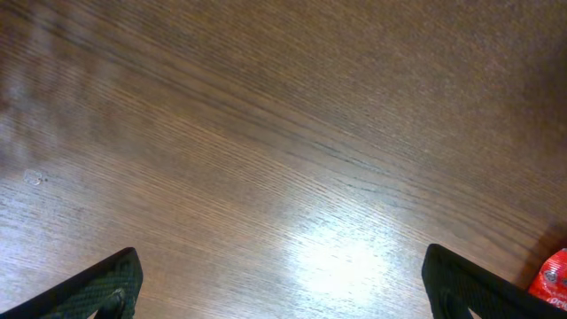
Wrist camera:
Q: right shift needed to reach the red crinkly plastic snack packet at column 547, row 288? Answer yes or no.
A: Yes.
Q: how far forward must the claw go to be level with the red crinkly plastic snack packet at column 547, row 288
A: Roughly 10.4cm.
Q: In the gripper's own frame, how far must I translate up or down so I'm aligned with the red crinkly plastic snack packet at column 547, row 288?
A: 13.7cm down.
